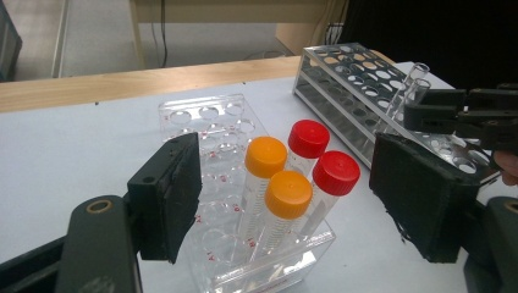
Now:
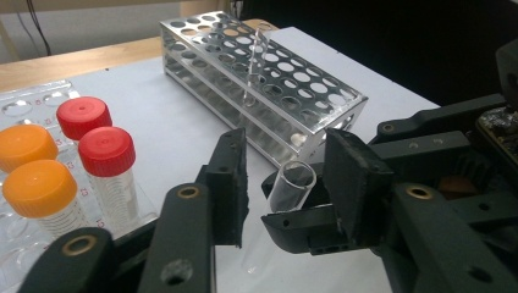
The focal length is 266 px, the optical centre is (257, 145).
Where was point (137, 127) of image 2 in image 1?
hidden
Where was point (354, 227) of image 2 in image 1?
on the gripper
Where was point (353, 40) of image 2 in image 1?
[464, 80]
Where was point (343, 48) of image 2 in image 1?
hidden
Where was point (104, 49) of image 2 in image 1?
[236, 64]
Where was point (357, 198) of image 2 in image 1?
on the gripper
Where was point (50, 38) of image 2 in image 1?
[166, 44]
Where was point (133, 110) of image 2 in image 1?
[267, 124]
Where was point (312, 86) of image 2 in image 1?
hidden
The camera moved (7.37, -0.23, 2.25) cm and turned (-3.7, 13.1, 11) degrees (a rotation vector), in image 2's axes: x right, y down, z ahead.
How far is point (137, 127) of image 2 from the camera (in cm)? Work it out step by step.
Same point in image 1: hidden, so can't triangulate
Estimated depth ~ 29.1 cm
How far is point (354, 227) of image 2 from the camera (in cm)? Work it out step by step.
Same point in image 1: it moves with the camera, so can't triangulate
Estimated depth ~ 7.7 cm
